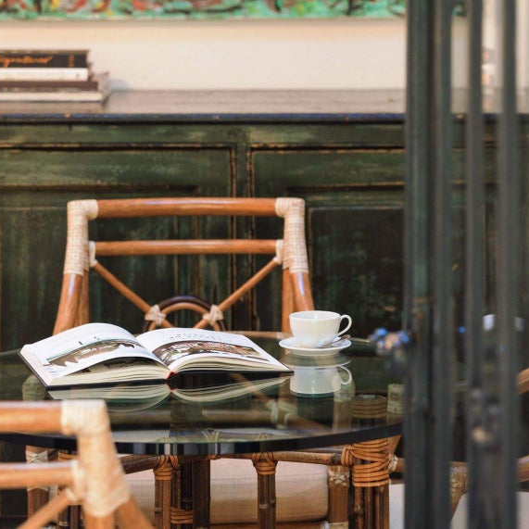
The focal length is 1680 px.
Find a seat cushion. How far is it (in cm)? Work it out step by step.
Position in the image: (243, 491)
Edge pixels: (132, 489), (326, 493)
Span in the image = sqrt((326 - 132)^2 + (493 - 489)^2) = 194 px
Physical span ≈ 44.0 cm
Distance from the camera = focal length * physical span / span in the image = 1680 * 44.0 / 194 = 381.0 cm
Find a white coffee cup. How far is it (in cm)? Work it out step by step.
Position in the image: (317, 327)
Edge pixels: (290, 328), (350, 324)
Span in the image = sqrt((350 - 290)^2 + (328 - 324)^2) = 60 px
Physical span ≈ 12.8 cm
Distance from the camera = focal length * physical span / span in the image = 1680 * 12.8 / 60 = 358.4 cm
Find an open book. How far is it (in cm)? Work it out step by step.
Position in the image: (141, 355)
Edge pixels: (23, 357), (283, 364)
Span in the image = sqrt((283 - 23)^2 + (364 - 357)^2) = 260 px
Physical span ≈ 51.7 cm
Distance from the camera = focal length * physical span / span in the image = 1680 * 51.7 / 260 = 334.1 cm
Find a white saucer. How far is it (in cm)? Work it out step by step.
Position in the image: (314, 349)
Edge pixels: (279, 345), (350, 345)
Span in the image = 350 - 279 = 71 px
Physical span ≈ 15.0 cm
Distance from the camera = focal length * physical span / span in the image = 1680 * 15.0 / 71 = 354.9 cm
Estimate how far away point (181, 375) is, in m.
3.35
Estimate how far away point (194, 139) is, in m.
4.57
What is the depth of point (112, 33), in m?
5.19
